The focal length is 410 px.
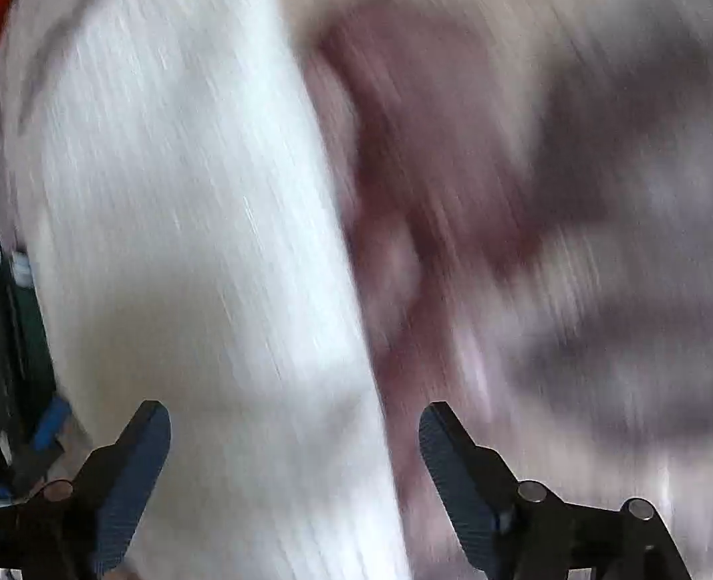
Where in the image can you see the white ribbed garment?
(190, 219)

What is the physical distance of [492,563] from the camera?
0.225 feet

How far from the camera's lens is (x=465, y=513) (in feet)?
0.276

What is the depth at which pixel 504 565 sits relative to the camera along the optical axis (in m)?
0.065

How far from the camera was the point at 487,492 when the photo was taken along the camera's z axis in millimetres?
79

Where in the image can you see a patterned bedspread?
(631, 219)

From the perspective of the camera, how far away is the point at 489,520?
0.239 feet

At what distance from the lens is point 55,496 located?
6.2cm

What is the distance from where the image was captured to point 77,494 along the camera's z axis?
0.212 ft
